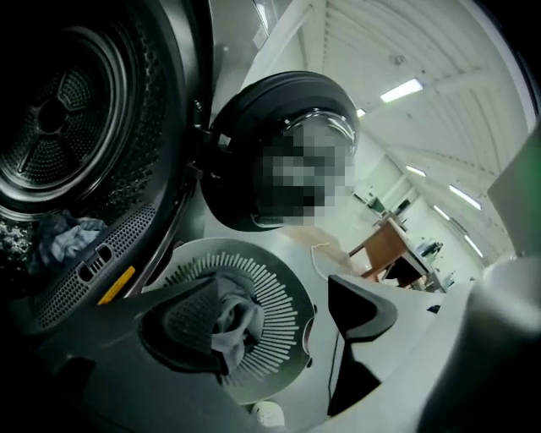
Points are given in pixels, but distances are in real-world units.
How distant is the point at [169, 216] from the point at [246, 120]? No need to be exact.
23 centimeters.
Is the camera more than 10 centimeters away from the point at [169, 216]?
Yes.
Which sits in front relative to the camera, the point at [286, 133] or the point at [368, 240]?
The point at [286, 133].
